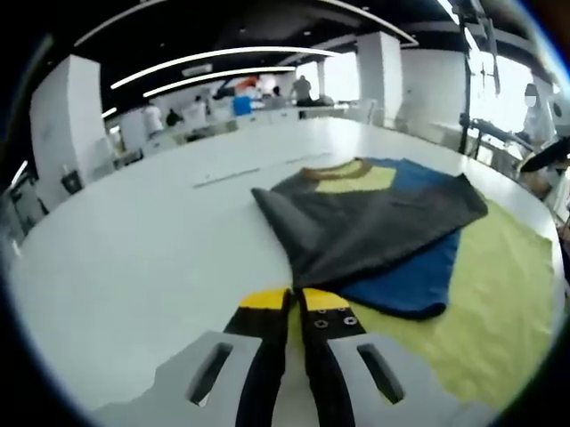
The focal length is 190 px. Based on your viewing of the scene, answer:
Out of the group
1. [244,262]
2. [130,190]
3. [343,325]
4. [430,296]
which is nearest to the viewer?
[343,325]

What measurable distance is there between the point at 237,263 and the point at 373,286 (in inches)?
4.37

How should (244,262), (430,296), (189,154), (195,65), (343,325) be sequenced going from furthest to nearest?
(195,65), (189,154), (244,262), (430,296), (343,325)

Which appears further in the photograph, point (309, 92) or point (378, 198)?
point (309, 92)

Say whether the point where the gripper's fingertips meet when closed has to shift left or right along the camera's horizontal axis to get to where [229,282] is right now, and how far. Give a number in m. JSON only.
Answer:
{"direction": "left", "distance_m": 0.047}

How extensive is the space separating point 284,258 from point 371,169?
8.95 inches

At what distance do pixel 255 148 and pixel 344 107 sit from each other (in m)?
2.600

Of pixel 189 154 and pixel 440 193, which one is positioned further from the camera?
pixel 189 154

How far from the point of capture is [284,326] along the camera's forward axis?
74mm

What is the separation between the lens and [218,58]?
3890 mm

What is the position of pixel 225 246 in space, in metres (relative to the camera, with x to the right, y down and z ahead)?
(-0.064, 0.037, 0.172)

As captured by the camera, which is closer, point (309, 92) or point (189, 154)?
point (189, 154)

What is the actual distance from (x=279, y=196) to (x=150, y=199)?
0.846ft

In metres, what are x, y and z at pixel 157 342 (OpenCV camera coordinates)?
(-0.098, 0.097, 0.084)

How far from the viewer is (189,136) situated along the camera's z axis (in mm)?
3550

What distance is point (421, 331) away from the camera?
82 mm

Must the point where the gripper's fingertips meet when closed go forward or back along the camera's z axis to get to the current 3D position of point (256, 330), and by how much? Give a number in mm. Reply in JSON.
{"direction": "back", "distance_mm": 58}

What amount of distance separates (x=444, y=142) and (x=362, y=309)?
2160 millimetres

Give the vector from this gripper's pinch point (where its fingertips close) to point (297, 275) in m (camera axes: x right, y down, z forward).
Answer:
(0.007, -0.003, 0.006)

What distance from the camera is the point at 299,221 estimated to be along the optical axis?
0.178 m

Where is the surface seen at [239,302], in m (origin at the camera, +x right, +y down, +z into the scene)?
(-0.038, 0.068, 0.120)

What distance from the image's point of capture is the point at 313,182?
264 mm

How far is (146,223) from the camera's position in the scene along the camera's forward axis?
215 millimetres

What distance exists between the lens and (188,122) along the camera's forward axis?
172.4cm

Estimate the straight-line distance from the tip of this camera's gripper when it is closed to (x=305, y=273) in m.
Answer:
0.014

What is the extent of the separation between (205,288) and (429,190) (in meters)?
0.301

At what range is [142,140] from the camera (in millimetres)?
1501
